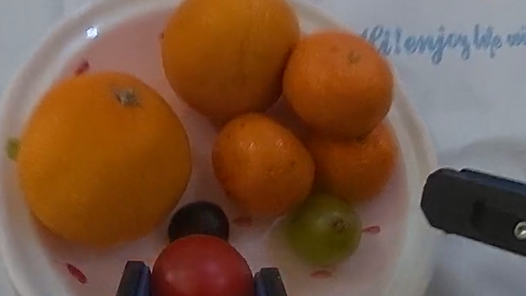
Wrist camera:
A hand sweeping in sideways from the left side of the frame would come level with which one first, the dark grape at pixel (198, 219) or the green grape at pixel (321, 227)? the dark grape
If a spotlight sweeping sideways lit the green grape at pixel (321, 227) first and then the dark grape at pixel (198, 219), which way was it moving, right or left? left
